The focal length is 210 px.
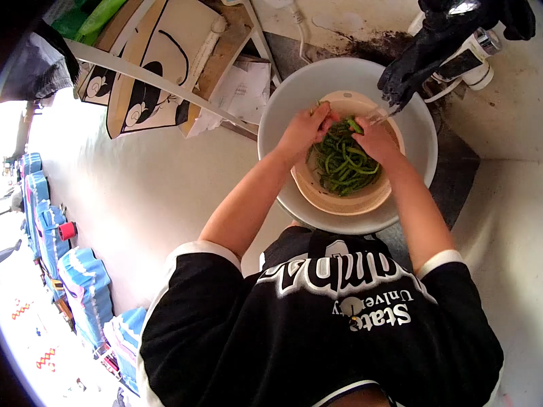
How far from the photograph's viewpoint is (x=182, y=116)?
0.521m

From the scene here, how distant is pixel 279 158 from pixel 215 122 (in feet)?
1.900

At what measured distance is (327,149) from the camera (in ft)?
1.627

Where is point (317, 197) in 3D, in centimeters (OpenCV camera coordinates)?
(10.0, -1.3, 45.1)

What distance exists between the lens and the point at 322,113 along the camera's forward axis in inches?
12.36

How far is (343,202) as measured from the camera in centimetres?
43.3

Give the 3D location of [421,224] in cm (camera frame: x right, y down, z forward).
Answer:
(23.8, 3.2, 26.9)

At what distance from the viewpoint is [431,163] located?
1.167 feet

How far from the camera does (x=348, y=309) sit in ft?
0.628

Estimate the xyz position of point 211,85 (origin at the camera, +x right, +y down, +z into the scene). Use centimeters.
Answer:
(-16.8, -30.9, 47.2)

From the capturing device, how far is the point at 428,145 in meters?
0.354

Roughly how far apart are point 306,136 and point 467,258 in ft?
1.753

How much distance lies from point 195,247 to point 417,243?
1.152 feet

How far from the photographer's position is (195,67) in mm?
453

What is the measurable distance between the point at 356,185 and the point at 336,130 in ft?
0.480

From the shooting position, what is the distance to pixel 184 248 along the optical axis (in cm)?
29.5
